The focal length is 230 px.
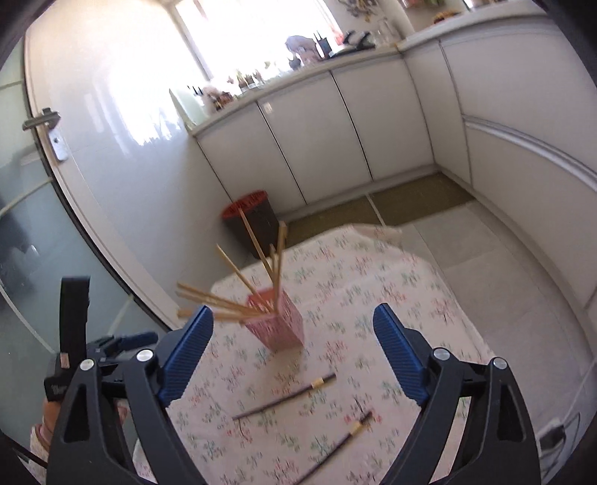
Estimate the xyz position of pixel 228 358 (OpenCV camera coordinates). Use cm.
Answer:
(-14.0, 23.8, 43.7)

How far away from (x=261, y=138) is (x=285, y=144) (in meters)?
0.135

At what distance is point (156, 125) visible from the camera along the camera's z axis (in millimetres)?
819

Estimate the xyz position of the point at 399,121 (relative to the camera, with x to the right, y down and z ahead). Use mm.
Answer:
(549, -660, 989)

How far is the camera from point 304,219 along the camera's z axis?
1364 millimetres

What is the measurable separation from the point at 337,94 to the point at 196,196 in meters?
0.856

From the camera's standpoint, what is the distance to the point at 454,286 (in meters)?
0.600

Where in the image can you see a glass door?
(34,239)

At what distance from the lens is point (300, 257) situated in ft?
1.963

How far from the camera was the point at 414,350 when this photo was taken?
7.4 cm

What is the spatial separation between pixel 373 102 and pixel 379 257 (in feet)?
2.979

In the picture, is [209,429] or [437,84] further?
[437,84]

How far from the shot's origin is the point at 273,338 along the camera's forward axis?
0.386 m

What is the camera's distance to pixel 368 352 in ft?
1.082

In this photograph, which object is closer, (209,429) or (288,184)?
(209,429)

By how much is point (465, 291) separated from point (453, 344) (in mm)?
419

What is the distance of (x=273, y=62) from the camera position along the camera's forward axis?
1316 millimetres

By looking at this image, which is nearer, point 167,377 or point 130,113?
point 167,377
